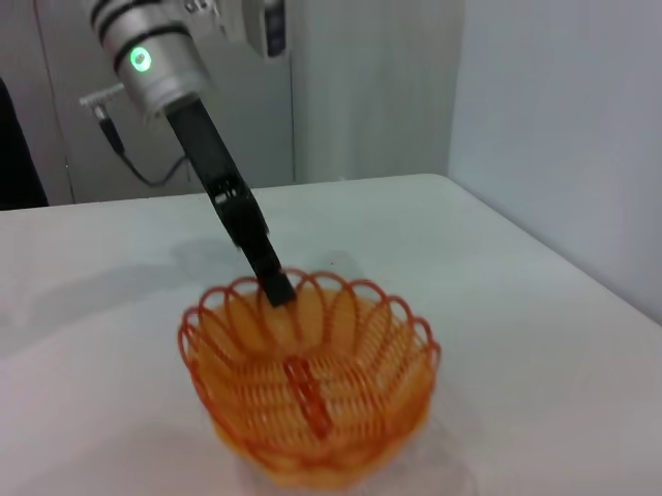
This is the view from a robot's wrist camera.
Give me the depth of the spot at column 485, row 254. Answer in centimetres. 62.4 cm
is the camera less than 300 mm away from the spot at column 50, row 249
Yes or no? No
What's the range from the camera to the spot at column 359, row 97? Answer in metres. 1.253 m
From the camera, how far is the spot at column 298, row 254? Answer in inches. 23.7 in
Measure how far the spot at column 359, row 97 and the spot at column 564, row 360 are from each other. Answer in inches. 34.6 in
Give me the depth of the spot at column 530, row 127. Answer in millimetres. 659 mm
